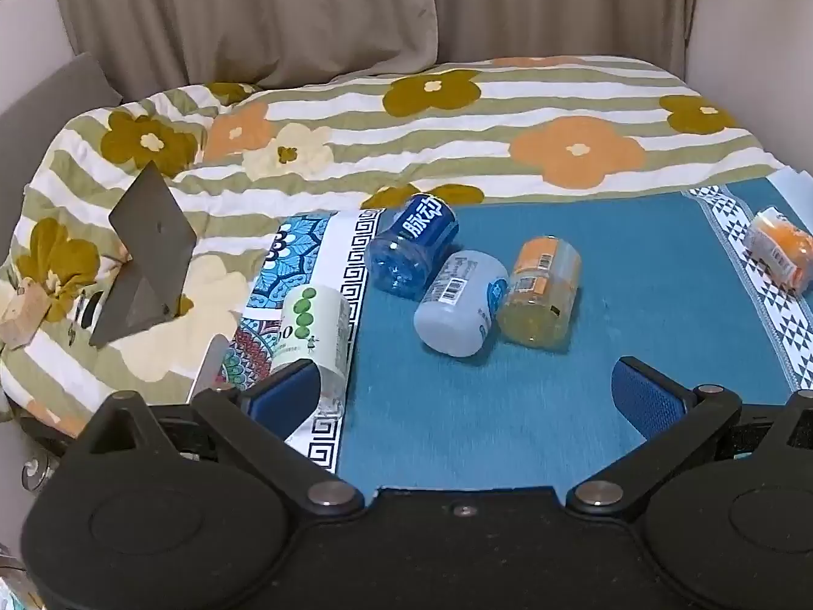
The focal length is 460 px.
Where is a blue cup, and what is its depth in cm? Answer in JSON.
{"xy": [413, 246], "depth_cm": 41.3}
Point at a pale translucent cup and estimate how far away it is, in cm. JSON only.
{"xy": [459, 302], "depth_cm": 35.6}
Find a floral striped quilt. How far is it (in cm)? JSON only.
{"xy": [474, 128], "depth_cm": 104.0}
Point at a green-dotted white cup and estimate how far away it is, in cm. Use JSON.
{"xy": [313, 323], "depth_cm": 34.8}
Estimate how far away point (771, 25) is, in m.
0.899
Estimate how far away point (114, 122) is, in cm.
96.1
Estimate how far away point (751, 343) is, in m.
0.363
